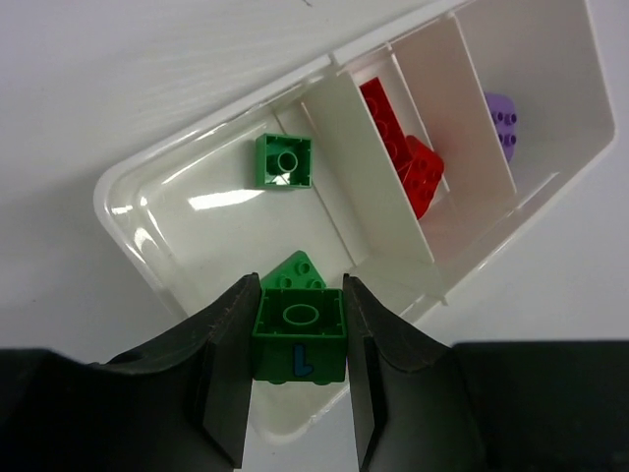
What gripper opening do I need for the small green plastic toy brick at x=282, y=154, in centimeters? 3.4 cm.
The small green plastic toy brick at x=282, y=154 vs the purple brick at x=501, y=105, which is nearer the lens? The small green plastic toy brick.
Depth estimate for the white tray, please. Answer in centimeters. 23.2 cm.
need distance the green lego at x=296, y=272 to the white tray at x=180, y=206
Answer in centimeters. 8.6 cm.
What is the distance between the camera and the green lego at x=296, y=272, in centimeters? 26.0 cm.
